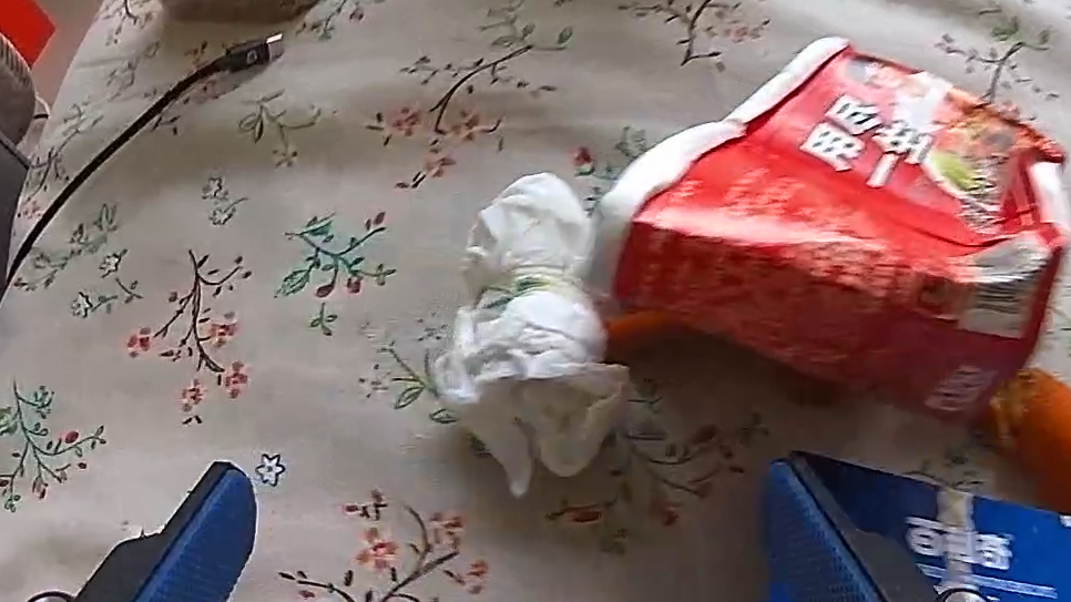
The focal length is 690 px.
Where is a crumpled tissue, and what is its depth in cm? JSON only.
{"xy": [533, 347], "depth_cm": 14.3}
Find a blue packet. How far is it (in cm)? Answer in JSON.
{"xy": [977, 552], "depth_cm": 11.7}
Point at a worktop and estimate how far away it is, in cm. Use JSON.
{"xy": [323, 175], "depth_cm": 22.1}
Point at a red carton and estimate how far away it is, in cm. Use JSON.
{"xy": [833, 242], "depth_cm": 10.4}
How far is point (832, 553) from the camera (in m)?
0.09
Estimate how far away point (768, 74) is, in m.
0.21
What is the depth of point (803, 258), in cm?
10.4
